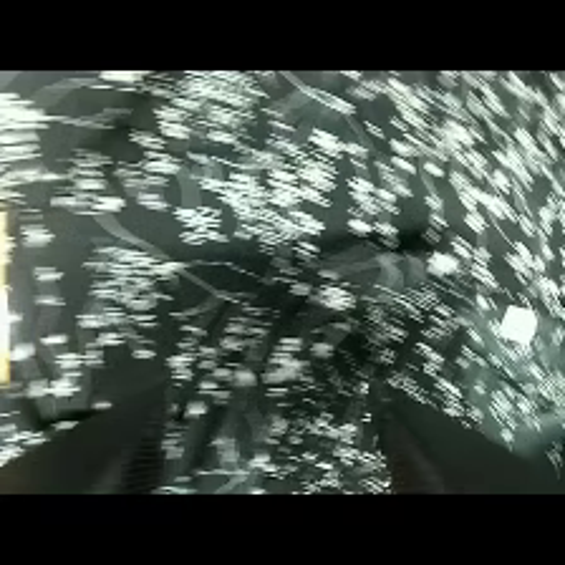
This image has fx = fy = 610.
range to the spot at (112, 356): 29 cm
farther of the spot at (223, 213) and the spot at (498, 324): The spot at (498, 324)
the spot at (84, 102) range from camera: 26 cm
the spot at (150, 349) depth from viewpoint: 30 cm
